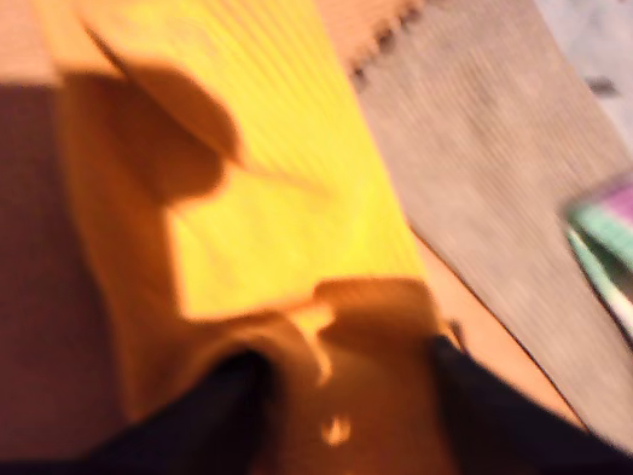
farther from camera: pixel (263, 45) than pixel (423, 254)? No.
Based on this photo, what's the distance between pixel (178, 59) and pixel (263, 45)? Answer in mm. 23 millimeters.
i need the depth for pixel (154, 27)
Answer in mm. 115 millimeters.
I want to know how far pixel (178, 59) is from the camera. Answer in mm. 113 millimeters.
